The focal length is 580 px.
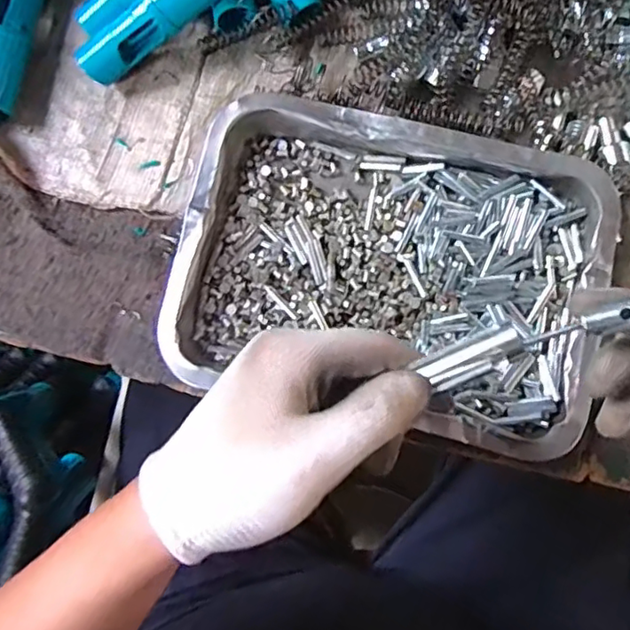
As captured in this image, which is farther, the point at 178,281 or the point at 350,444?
the point at 178,281

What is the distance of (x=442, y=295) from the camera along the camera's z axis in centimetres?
35.2

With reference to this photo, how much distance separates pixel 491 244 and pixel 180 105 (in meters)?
0.24

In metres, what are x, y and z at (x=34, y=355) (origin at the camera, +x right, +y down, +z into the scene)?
(-0.309, 0.040, 0.685)

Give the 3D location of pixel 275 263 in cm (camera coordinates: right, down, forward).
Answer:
(-2.3, -3.5, 37.2)

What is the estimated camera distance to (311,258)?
14.61 inches

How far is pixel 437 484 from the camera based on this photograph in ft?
1.75

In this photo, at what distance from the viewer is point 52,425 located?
0.65 m

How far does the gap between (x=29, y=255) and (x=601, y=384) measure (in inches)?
14.12

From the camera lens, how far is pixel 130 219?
396 millimetres

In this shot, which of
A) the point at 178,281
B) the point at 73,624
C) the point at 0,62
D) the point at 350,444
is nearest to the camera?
the point at 350,444

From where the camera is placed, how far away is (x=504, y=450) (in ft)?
1.09

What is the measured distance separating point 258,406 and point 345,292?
0.15 m

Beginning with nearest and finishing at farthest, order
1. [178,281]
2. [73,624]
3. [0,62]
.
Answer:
[73,624], [178,281], [0,62]

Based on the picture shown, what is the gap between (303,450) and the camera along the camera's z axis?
0.22 m

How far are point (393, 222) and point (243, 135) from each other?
11.3 centimetres

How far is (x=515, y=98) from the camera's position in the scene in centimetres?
36.6

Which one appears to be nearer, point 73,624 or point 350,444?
point 350,444

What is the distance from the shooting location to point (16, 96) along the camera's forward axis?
1.349ft

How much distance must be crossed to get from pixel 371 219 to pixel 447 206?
0.05 metres

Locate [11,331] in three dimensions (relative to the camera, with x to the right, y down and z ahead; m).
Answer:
(-0.193, 0.007, 0.397)

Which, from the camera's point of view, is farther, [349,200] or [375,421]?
[349,200]

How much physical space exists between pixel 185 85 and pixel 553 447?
1.119ft
